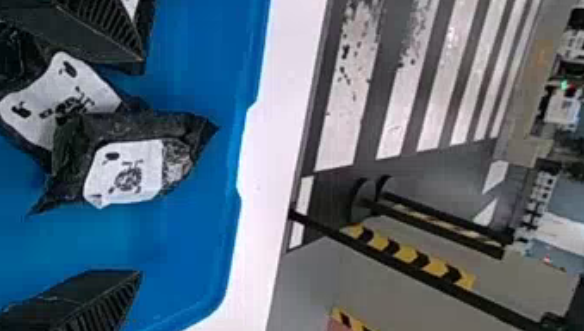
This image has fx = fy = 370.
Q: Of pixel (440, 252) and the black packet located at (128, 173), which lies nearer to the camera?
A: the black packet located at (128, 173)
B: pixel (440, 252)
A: A: the black packet located at (128, 173)
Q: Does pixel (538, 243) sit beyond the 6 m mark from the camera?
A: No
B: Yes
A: B: Yes
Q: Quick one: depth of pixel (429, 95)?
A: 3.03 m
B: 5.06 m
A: A: 3.03 m
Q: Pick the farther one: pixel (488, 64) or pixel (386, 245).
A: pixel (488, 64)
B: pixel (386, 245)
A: A: pixel (488, 64)
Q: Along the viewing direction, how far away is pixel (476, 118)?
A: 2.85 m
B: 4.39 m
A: B: 4.39 m
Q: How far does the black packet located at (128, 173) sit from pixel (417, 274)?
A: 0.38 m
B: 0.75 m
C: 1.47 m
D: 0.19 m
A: C: 1.47 m
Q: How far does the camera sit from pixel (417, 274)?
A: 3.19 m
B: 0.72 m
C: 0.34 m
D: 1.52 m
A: D: 1.52 m
